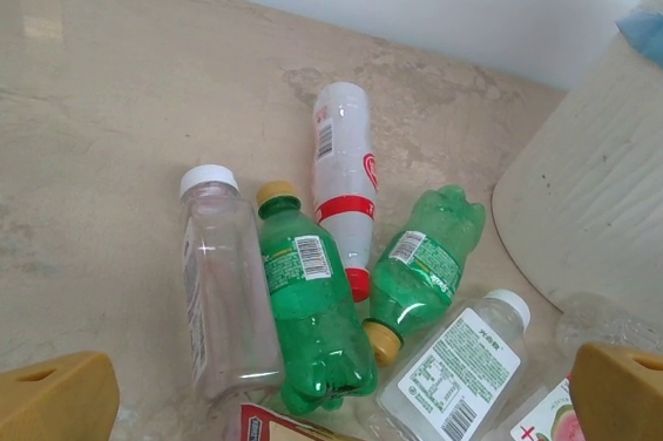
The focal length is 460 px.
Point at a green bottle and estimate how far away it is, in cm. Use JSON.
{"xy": [325, 347], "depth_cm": 26.2}
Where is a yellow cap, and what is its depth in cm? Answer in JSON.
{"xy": [385, 344], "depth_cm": 30.4}
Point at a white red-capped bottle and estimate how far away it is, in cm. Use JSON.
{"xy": [344, 187], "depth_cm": 36.6}
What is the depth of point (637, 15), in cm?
34.6
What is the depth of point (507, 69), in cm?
73.4
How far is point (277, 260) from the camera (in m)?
0.29
